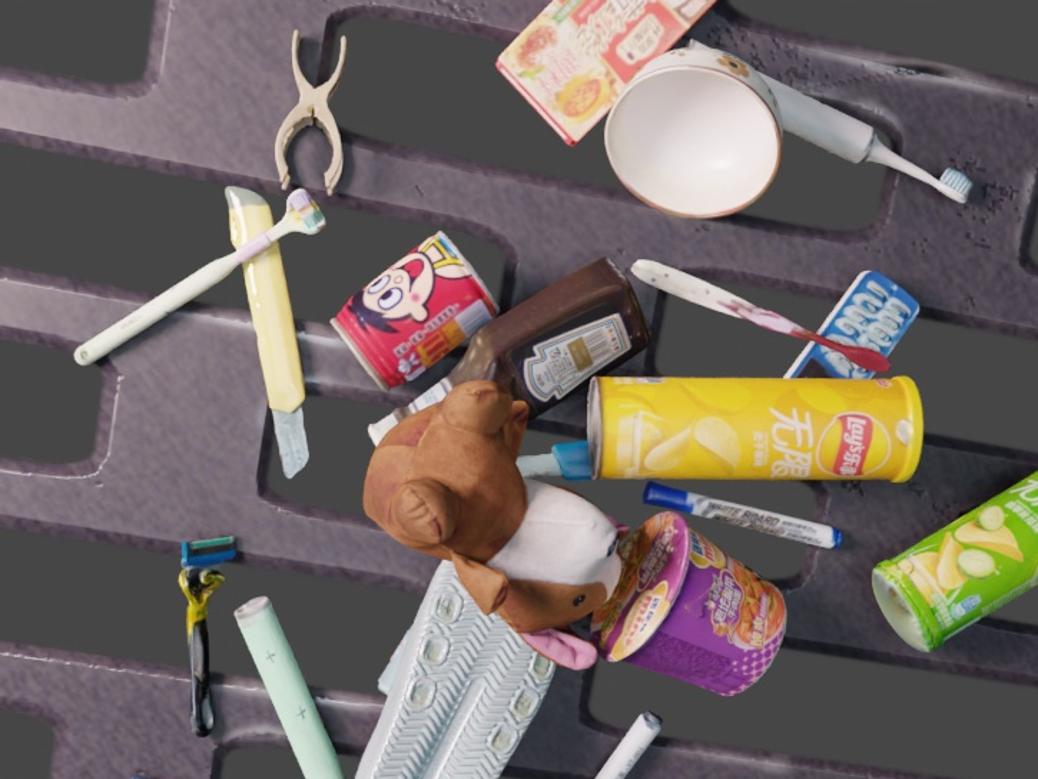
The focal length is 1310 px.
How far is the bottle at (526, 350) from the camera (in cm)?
87.0
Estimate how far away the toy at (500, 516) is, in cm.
83.0
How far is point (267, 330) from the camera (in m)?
0.863
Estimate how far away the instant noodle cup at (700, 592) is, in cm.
89.3
